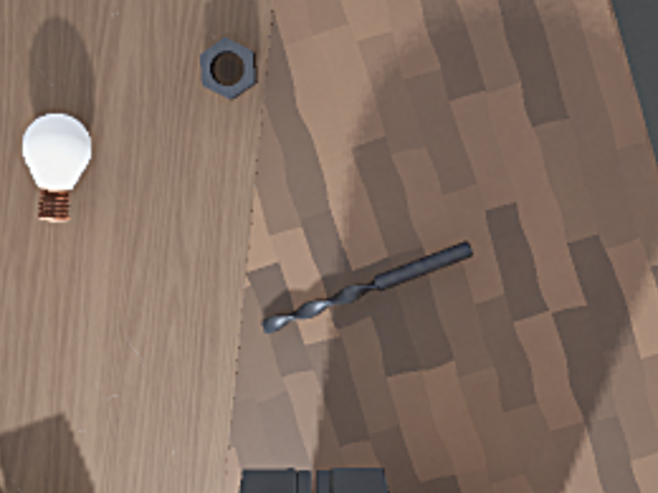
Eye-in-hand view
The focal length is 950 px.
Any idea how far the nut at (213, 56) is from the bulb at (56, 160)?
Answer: Around 6.7 cm.
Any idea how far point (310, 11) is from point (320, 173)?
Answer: Around 6.0 cm.
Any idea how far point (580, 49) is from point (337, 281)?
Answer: Around 12.4 cm.
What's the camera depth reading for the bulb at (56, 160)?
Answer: I'd estimate 33.7 cm.
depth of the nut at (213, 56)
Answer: 34.3 cm or so.
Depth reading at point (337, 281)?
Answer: 36.4 cm or so.
